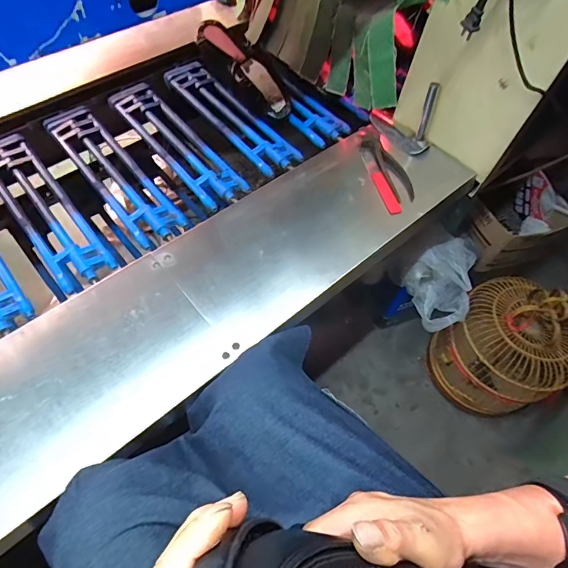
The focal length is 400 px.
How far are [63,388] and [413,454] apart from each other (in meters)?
1.127

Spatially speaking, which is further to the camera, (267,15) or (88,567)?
(267,15)

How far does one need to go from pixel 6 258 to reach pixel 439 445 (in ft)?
4.406

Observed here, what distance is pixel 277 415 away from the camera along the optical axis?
18.55 inches

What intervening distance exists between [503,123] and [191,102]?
642 mm

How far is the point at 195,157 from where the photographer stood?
81.0 centimetres

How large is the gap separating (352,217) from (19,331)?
1.795 feet

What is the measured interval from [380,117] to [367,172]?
18.9 cm

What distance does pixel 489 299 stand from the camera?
1.146 m

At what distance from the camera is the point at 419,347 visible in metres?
1.402

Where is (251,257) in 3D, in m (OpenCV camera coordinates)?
(-0.054, -0.043, 0.651)

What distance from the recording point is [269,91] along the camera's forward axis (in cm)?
86.3

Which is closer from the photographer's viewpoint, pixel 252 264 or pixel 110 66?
pixel 252 264

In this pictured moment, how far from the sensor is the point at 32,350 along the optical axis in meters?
0.552

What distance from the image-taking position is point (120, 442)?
518mm

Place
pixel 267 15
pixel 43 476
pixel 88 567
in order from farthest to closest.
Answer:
pixel 267 15, pixel 43 476, pixel 88 567

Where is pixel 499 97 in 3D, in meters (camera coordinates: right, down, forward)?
(0.360, -0.312, 0.667)

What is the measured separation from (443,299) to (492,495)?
802mm

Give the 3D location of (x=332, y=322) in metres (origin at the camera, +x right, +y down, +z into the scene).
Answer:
(0.167, 0.132, 1.375)

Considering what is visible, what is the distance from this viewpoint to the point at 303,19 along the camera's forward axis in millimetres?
851

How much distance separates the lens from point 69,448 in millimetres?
501

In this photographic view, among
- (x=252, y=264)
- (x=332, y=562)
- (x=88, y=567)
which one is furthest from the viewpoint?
(x=252, y=264)

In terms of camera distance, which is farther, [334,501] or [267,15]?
[267,15]
